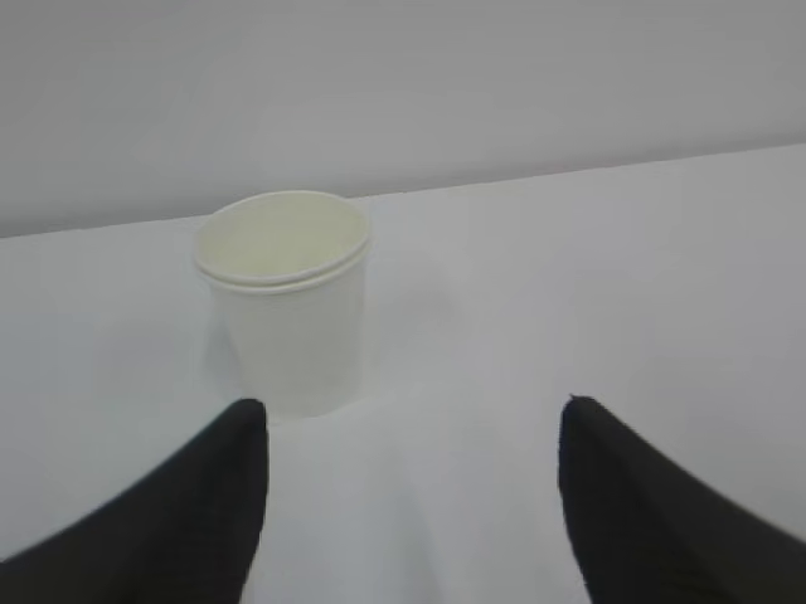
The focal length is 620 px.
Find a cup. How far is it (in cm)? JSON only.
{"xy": [283, 302], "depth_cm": 23.5}
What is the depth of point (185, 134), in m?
0.429
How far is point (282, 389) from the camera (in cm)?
27.1
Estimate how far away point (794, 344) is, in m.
0.311
